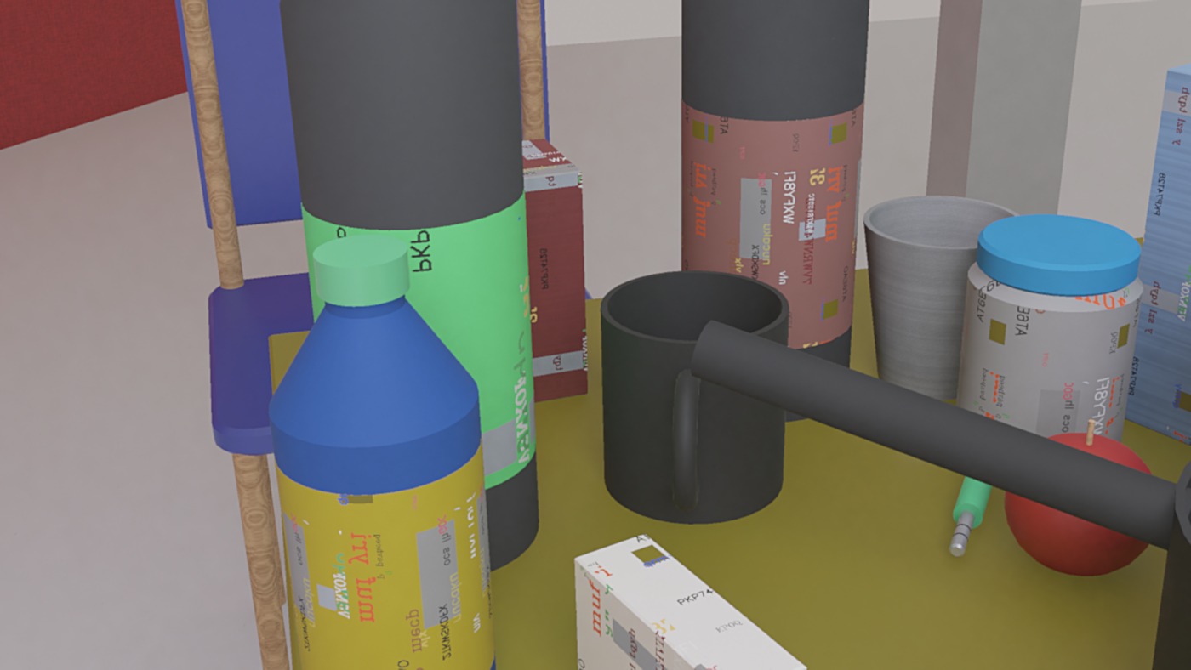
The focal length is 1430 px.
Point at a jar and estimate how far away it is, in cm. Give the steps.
Position in the image: (1051, 325)
Edges: (965, 313), (1135, 337)
Size in the image = √((1135 - 965)² + (337 - 313)²) = 172 px
Actual size ≈ 7.5 cm
Depth = focal length · actual size / size in the image = 1430 · 7.5 / 172 = 62.4 cm
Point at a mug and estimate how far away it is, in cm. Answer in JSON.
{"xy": [668, 384], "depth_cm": 60.3}
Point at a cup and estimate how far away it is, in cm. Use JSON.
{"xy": [923, 286], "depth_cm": 70.2}
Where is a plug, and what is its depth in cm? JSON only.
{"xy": [968, 513], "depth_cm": 61.4}
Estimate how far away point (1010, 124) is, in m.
2.32
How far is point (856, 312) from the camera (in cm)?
84.0
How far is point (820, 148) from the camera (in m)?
0.66
